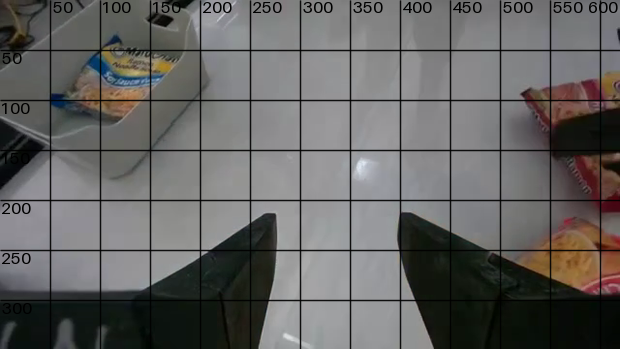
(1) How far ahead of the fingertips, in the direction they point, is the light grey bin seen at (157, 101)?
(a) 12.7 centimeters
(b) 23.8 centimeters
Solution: (b)
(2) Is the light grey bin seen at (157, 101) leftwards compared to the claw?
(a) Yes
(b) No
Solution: (a)
